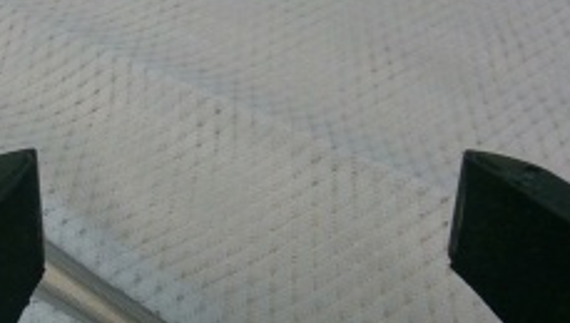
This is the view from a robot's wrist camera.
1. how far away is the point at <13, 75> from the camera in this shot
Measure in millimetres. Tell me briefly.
186 mm from the camera.
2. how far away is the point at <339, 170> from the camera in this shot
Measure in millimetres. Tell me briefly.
179 mm from the camera.
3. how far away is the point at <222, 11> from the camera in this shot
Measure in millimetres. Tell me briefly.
215 mm from the camera.
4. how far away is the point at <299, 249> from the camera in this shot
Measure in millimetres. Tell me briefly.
163 mm from the camera.
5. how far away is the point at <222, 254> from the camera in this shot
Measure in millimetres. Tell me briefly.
159 mm from the camera.
